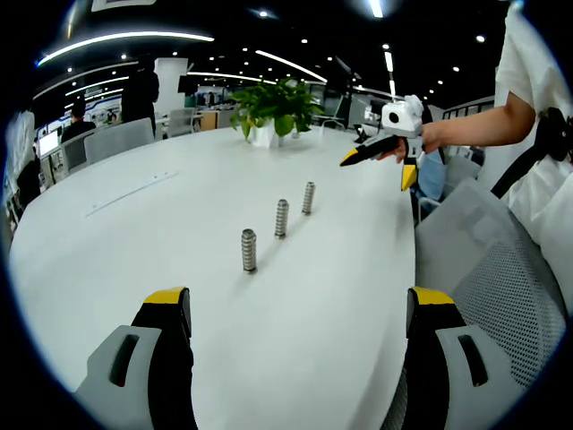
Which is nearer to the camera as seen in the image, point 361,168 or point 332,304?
point 332,304

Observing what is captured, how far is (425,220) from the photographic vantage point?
0.32m

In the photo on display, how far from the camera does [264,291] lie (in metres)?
0.19

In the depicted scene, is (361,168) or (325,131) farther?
(325,131)

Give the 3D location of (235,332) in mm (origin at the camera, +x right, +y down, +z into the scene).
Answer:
(-54, 115, 144)

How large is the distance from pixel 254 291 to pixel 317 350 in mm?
92

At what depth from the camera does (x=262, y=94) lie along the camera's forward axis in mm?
608

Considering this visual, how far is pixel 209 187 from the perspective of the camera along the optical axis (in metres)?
0.39

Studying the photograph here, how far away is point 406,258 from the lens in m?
0.26

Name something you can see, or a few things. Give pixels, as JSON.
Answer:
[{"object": "grey mesh chair", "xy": [501, 286]}]

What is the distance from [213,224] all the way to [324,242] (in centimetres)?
17.4

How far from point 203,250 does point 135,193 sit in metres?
0.28

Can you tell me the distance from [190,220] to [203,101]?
6423 mm

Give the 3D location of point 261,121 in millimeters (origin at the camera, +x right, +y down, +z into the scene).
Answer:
(-124, -341, 671)

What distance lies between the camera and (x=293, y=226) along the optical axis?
0.30 meters

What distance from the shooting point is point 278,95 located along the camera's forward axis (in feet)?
1.98

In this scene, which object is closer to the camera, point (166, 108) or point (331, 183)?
point (331, 183)

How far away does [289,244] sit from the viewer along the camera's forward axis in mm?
264
